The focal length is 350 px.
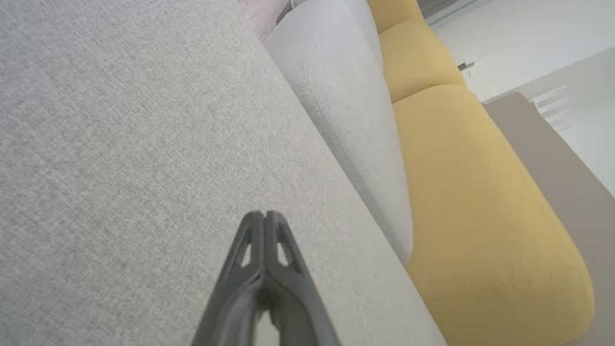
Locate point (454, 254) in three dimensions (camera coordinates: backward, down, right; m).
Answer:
(-0.901, 0.206, 0.367)

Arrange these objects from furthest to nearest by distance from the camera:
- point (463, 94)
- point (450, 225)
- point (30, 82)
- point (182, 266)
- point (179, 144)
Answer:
point (463, 94)
point (450, 225)
point (179, 144)
point (182, 266)
point (30, 82)

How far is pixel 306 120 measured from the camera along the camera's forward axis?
0.431m

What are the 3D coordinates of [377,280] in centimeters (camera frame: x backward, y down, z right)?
(-39.1, 12.1, 7.8)

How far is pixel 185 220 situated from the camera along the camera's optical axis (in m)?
0.177

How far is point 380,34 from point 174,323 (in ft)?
9.564

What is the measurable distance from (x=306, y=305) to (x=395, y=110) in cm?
172.0

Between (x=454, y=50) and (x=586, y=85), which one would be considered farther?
(x=454, y=50)

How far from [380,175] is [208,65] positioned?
0.588 meters

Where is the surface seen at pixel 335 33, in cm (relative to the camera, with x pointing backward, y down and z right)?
(-101.6, -39.6, 7.7)

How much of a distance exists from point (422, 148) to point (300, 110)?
1.018 metres

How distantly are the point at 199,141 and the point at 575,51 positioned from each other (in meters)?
2.284

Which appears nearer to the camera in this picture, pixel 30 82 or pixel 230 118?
pixel 30 82

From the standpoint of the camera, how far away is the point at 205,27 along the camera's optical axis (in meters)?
0.280

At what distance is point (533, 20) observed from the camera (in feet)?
7.885

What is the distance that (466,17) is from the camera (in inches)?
119.01

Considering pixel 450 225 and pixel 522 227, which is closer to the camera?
pixel 522 227

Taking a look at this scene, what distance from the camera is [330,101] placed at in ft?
2.255

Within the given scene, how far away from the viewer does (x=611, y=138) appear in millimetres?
1724

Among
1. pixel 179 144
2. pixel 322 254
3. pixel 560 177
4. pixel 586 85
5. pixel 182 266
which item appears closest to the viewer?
pixel 182 266

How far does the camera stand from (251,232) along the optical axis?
0.092 meters

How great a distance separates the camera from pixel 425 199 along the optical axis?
1112 mm

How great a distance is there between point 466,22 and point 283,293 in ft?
11.133
